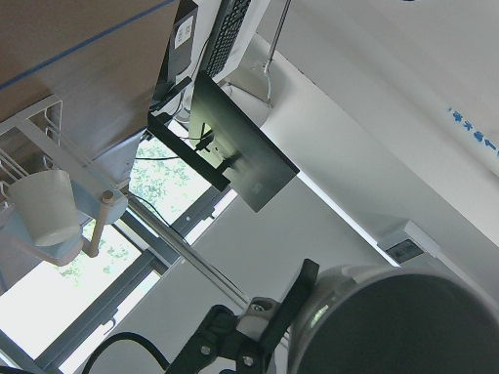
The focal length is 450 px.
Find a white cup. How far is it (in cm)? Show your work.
Location: (41, 195)
Edge pixels: (35, 173), (58, 242)
Size in pixels = √((58 − 35)² + (242 − 173)²) = 73 px
Actual size ≈ 9.4 cm
Depth = focal length × actual size / size in pixels = 450 × 9.4 / 73 = 57.9 cm
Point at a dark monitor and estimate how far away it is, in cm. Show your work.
Location: (232, 144)
Edge pixels: (191, 102), (277, 191)
Size in pixels = √((277 − 191)² + (191 − 102)²) = 124 px
Actual size ≈ 31.1 cm
Depth = focal length × actual size / size in pixels = 450 × 31.1 / 124 = 112.9 cm
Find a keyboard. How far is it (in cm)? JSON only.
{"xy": [234, 5], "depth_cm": 123.3}
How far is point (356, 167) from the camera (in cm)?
259.2
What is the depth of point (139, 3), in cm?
66.4
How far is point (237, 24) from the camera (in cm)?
137.1
